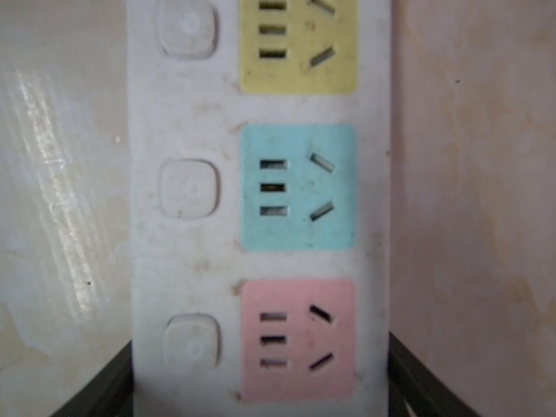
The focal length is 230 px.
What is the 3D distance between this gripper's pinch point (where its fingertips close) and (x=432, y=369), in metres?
0.090

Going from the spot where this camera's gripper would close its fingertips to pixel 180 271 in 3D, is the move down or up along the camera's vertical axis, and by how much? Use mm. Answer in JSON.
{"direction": "up", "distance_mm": 30}

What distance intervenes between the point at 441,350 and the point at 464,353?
1.3 centimetres

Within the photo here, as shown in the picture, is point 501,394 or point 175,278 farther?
point 501,394

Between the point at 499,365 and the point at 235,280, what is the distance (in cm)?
14.7

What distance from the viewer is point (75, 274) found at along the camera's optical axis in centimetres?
8.9

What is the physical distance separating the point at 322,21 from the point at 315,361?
93 millimetres

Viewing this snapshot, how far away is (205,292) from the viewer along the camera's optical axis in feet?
0.217

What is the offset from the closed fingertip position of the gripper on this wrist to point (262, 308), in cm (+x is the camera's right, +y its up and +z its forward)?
(0.3, 2.0, -2.8)

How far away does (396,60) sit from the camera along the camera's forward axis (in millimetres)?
107

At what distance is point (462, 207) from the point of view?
119 mm

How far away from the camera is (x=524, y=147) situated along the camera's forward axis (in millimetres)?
122

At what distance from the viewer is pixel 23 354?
88mm

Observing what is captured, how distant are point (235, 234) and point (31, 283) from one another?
89mm

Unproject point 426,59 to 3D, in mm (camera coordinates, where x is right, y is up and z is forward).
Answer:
(68, 64, 110)

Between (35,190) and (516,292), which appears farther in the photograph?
(516,292)

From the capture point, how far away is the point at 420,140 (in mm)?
112

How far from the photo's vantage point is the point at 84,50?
8.3 centimetres

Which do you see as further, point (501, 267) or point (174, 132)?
point (501, 267)

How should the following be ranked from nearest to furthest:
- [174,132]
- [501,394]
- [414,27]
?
[174,132] → [414,27] → [501,394]

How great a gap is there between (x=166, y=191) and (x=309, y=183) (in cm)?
4.1

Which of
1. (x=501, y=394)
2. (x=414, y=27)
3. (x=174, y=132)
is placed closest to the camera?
(x=174, y=132)

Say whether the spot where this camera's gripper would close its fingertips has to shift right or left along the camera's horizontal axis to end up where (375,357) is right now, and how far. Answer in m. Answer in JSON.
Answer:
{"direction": "right", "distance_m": 0.037}

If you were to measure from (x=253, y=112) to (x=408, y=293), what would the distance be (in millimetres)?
105

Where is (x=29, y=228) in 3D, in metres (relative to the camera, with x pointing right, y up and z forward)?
(-0.097, -0.007, 0.085)

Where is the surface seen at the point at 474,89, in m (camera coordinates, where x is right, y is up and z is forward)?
(0.092, 0.053, 0.115)

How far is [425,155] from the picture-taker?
11.3cm
